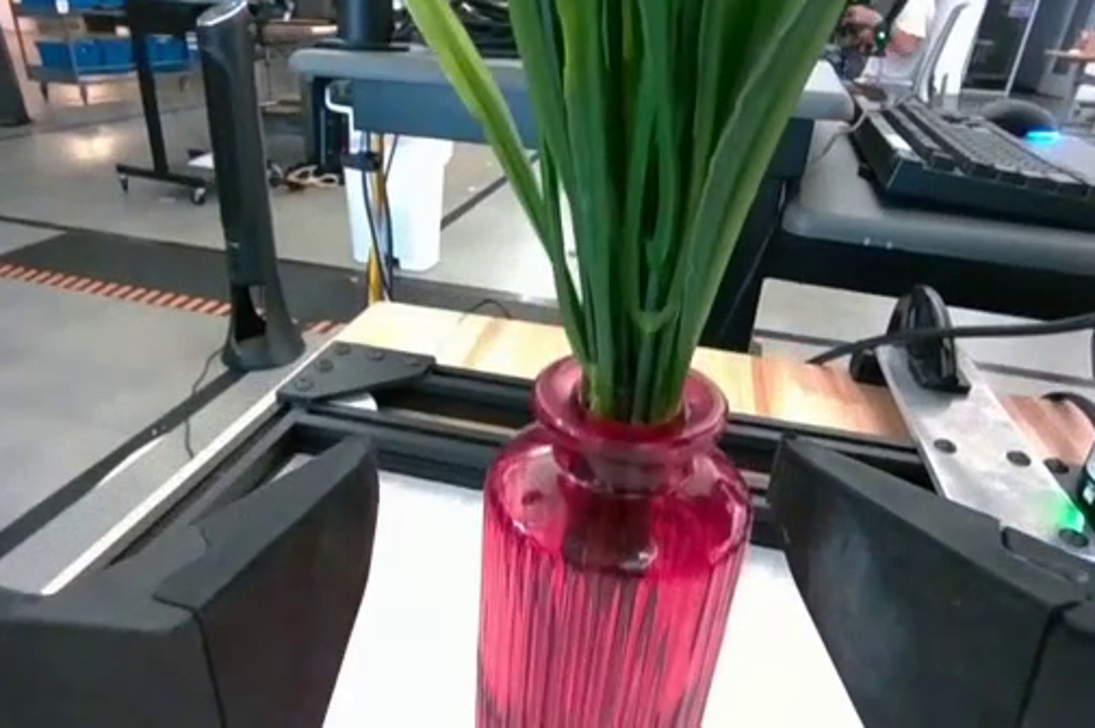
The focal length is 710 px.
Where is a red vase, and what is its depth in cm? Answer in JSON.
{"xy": [619, 499], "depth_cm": 11.9}
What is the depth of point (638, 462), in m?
0.114
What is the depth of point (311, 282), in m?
2.656
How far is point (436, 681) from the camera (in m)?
0.219
